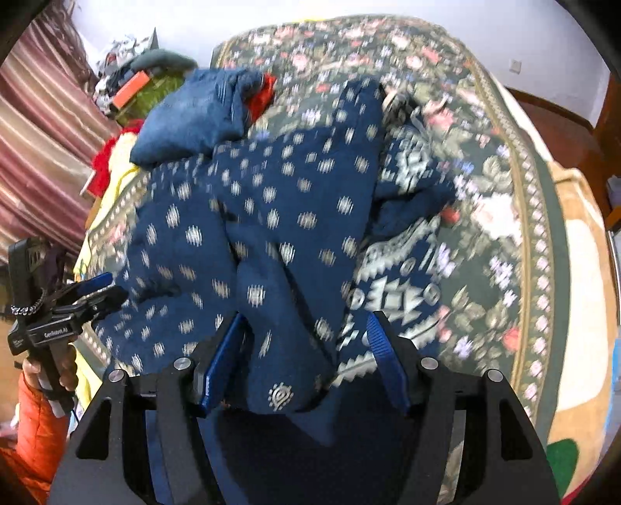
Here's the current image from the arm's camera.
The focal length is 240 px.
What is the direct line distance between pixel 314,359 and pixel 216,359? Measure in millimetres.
48 mm
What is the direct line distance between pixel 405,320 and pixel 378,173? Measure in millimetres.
119 mm
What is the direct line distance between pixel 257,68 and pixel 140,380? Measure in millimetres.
637 mm
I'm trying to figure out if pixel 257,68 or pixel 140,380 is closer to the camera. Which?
pixel 140,380
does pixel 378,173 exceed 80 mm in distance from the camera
yes
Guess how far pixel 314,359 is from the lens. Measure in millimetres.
105 mm
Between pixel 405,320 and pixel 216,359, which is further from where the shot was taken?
pixel 405,320
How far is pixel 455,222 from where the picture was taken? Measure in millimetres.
184 mm
